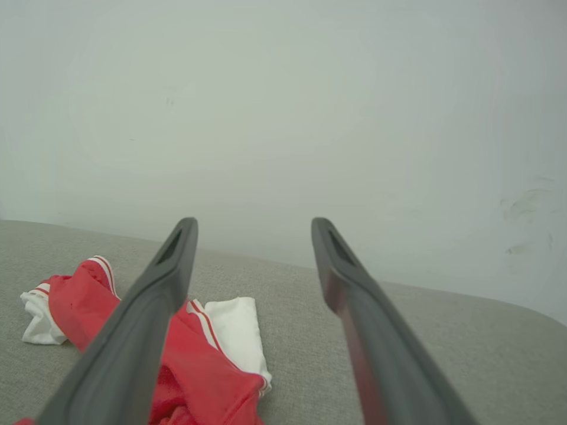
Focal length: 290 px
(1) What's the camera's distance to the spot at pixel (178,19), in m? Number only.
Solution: 0.564
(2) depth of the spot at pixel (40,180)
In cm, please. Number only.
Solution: 72.9
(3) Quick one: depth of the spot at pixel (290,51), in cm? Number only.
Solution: 55.9
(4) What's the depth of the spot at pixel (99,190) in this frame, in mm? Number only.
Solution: 710
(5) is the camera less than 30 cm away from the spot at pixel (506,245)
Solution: nope
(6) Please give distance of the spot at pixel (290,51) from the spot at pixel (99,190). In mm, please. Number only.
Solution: 580
